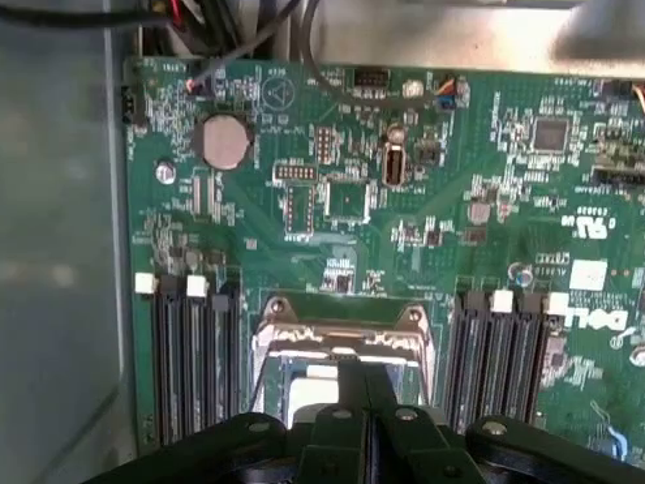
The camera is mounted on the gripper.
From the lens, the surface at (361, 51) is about 19.8cm away.
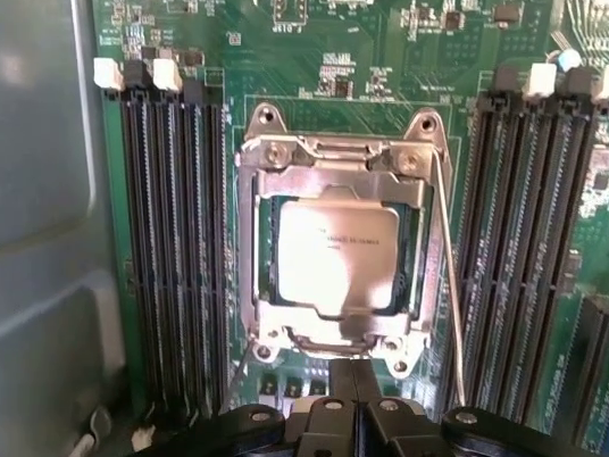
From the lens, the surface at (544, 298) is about 15.8cm away.
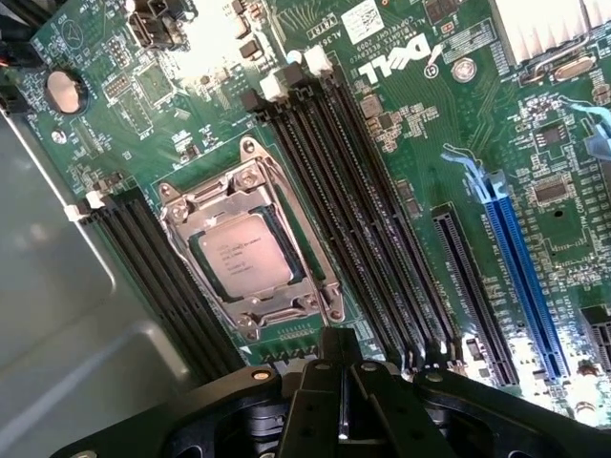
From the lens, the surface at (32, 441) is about 16.9cm away.
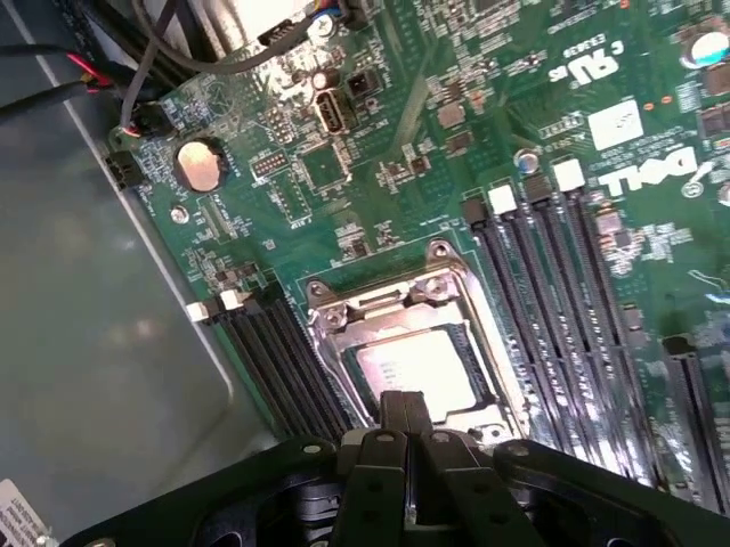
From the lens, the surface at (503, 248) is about 16.0cm away.
